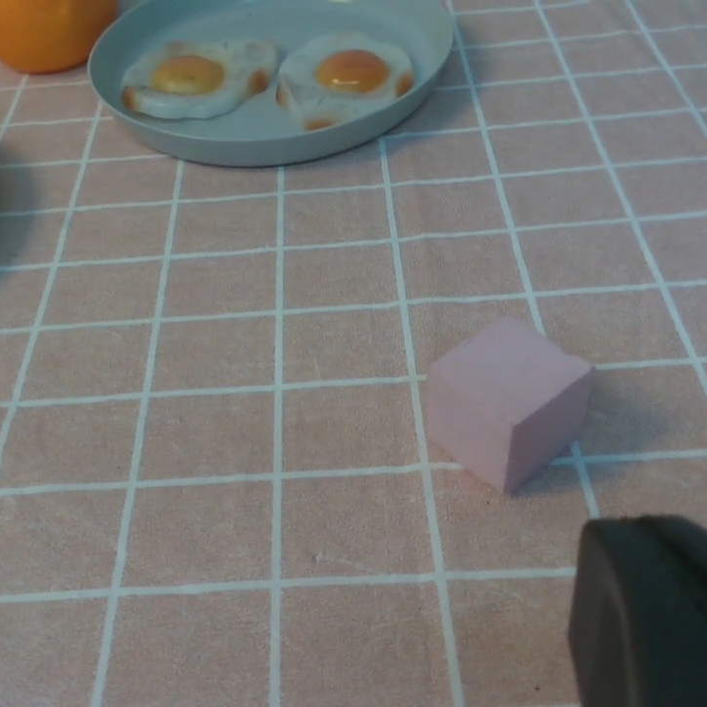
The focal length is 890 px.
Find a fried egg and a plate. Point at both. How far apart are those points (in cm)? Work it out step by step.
Fried egg: pixel (192, 80), depth ≈ 46.4 cm
Plate: pixel (249, 138), depth ≈ 43.4 cm
Difference across the image ≈ 4.9 cm
Depth difference = 46.4 - 43.4 = 3.0 cm
Straight-line distance = √(difference across the image² + depth difference²) = √(4.9² + 3.0²) = 5.7 cm
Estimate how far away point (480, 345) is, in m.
0.273
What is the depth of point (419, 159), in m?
0.414
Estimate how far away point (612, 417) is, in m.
0.295
